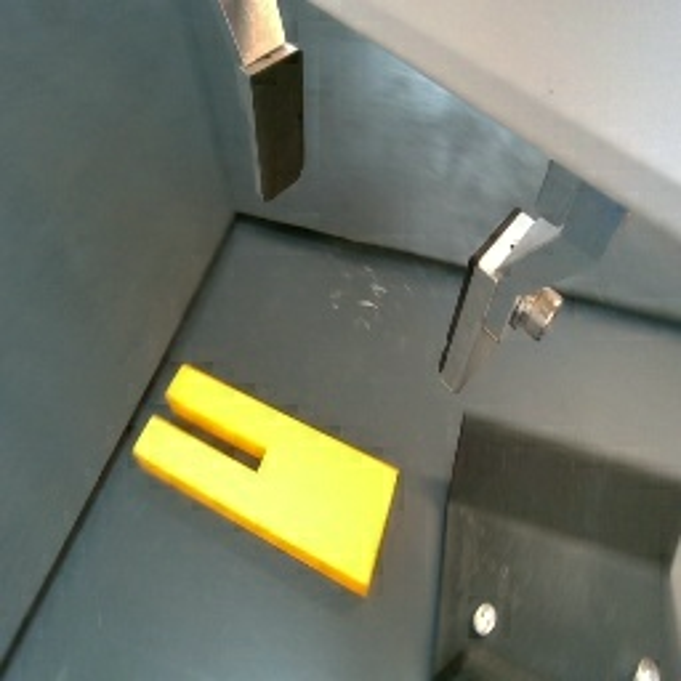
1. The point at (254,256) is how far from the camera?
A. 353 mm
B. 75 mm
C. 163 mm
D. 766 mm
A
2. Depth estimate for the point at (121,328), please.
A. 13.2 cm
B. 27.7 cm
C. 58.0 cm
B
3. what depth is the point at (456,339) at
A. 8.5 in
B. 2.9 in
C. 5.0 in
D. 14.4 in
C
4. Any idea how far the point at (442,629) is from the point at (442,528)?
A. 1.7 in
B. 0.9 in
A
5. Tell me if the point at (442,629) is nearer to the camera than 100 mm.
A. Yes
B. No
B
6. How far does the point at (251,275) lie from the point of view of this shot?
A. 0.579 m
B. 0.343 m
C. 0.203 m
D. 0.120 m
B
